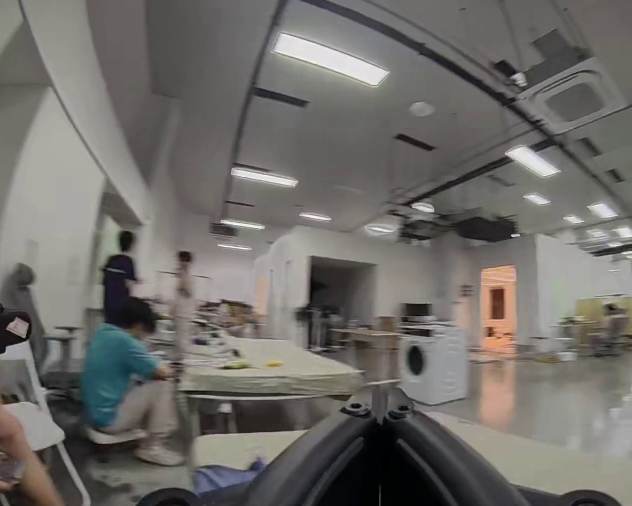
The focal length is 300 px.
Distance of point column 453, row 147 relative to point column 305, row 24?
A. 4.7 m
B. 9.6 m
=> A
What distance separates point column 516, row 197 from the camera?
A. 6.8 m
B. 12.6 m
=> A
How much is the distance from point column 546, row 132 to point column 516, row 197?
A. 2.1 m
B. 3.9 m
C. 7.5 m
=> B
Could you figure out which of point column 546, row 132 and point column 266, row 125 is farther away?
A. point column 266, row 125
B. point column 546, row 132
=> A
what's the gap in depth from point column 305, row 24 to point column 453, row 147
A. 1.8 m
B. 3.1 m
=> B
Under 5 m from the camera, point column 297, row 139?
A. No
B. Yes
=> A
